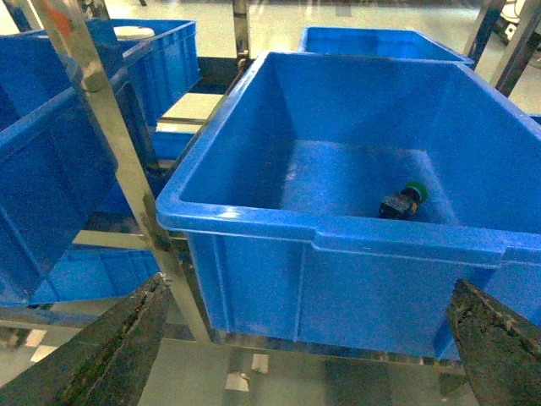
Query: What is the fingertip distance to the green button located at [405, 202]?
Result: 42.4 centimetres
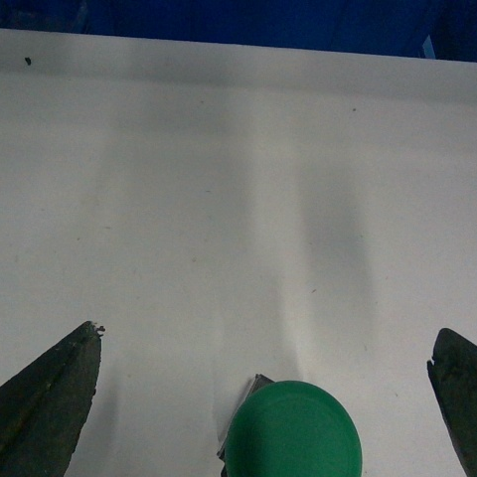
Query: What is the fingertip distance to the green button?
Result: 2.6 centimetres
